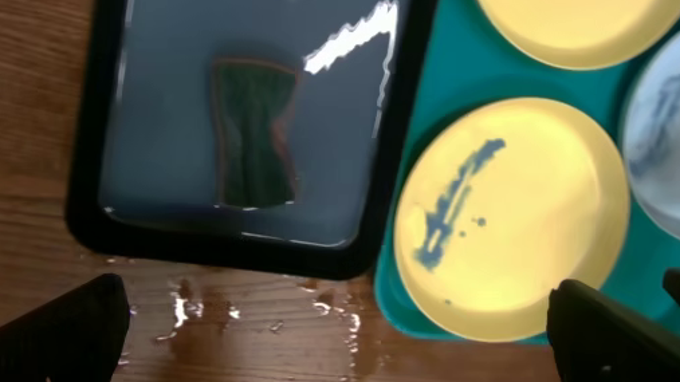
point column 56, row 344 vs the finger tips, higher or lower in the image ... lower
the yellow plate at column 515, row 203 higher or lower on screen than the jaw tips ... higher
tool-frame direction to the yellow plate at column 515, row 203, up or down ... down
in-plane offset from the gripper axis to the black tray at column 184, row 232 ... left by 0.104 m; down by 0.109 m
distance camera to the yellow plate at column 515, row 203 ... 0.333 m
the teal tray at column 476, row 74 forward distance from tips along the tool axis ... 0.232 m
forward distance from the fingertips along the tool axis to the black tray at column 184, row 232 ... 0.165 m
